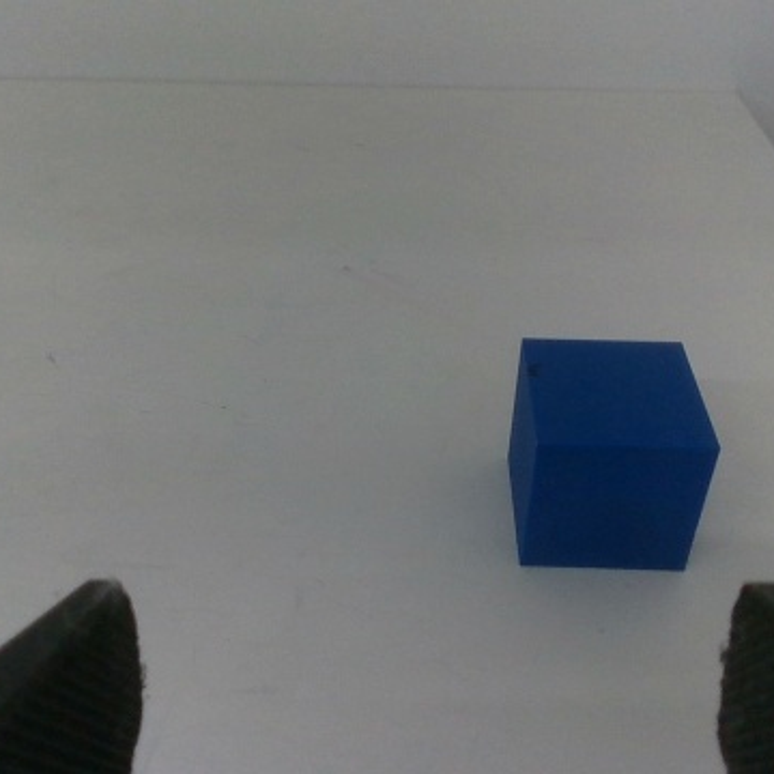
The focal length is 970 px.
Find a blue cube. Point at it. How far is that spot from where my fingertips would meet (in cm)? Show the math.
Where the fingertips would meet: at (439, 644), depth ~ 11.9 cm
Blue cube: at (611, 433), depth ~ 27.5 cm
Ahead = object depth - fingertip depth = 27.5 - 11.9 = 15.6 cm
Right of the fingertips ~ 5.7 cm
Down from the fingertips ~ -1.8 cm
Distance = sqrt(ahead**2 + right**2 + down**2) = sqrt(15.6**2 + 5.7**2 + (-1.8)**2) = 16.7 cm
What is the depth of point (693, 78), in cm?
61.3
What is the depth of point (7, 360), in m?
0.381
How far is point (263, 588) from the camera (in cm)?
29.8
